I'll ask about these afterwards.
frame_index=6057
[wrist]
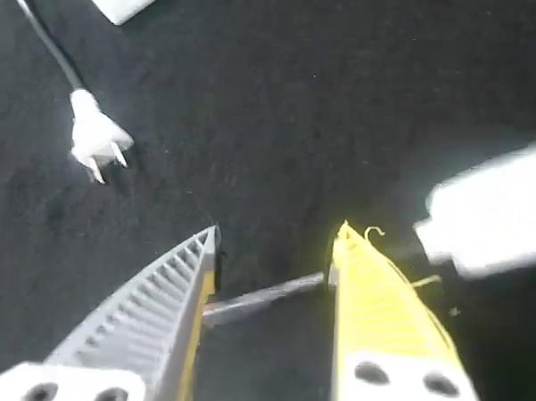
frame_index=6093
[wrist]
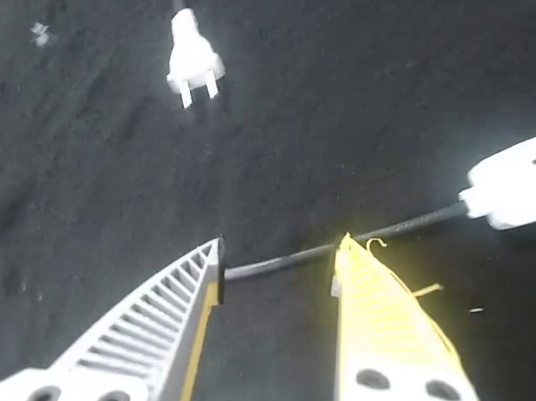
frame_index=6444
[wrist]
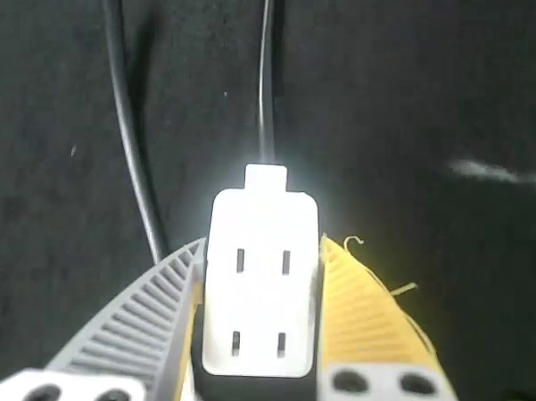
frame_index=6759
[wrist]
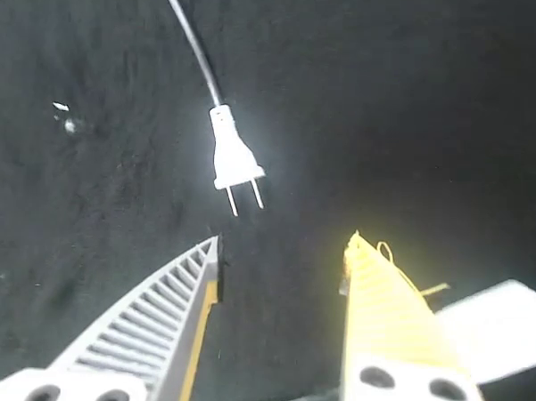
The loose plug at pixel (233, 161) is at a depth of 7.6 inches.
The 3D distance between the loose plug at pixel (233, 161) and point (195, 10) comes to 3.1 inches.
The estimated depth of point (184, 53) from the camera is 7.9 inches.
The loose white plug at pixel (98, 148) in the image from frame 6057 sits 7.6 inches from the camera.
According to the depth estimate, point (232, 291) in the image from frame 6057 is 6.4 inches from the camera.
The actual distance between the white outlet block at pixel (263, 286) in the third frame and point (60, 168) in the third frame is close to 3.3 inches.
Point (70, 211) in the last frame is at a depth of 8.2 inches.
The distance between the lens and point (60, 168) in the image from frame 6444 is 5.6 inches.
